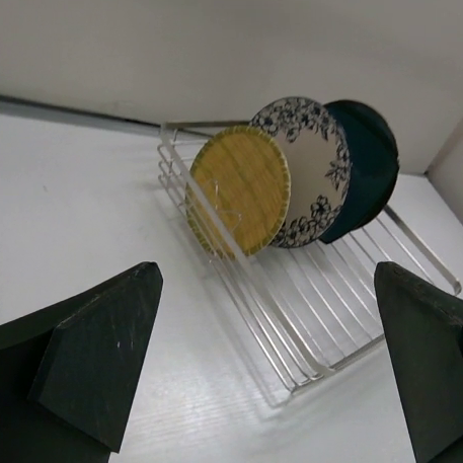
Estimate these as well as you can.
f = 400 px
**Quick sanity check: is the gold plate @ (239, 169) closer than 20 cm to the end effector tips? (Y/N)**
N

**How much does the wrist need to advance for the fingertips to be even with the dish rack @ (304, 300)? No need to be exact.**
20 cm

**Which way should the end effector shift to line up with the blue-patterned plate @ (311, 139), left or right?**
Right

**For the dish rack @ (304, 300), what's the left/right correction for the gripper? No need to be exact.**
Right 4 cm

**Please estimate how far the blue-patterned plate @ (311, 139) lies ahead of the gripper tips along its pointing axis. No need to be exact.**
36 cm

